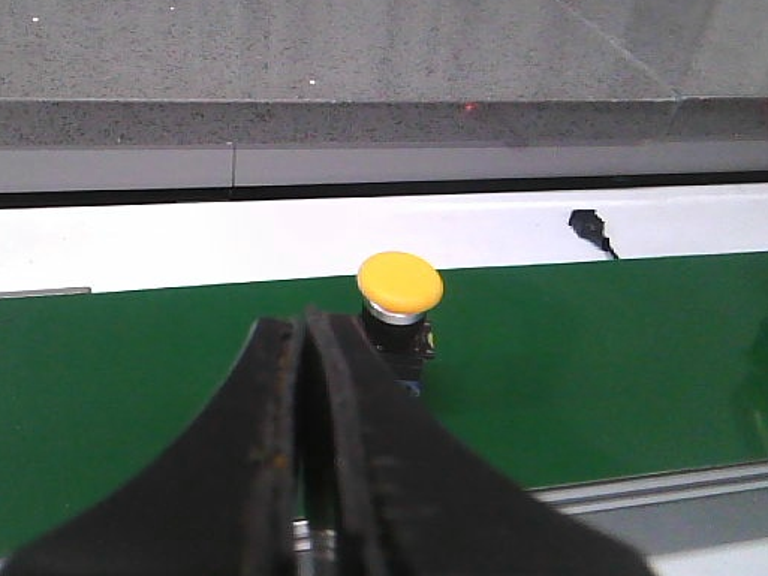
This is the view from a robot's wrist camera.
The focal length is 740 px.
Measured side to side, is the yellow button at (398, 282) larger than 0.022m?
Yes
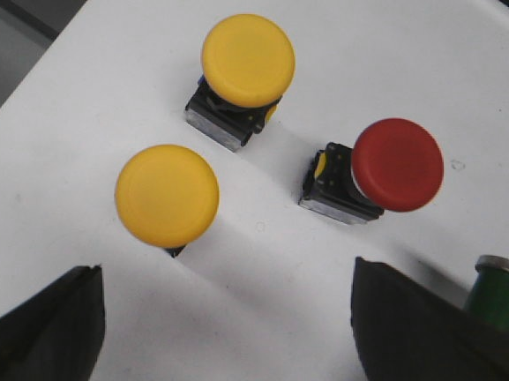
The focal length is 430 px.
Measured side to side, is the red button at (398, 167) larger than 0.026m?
Yes
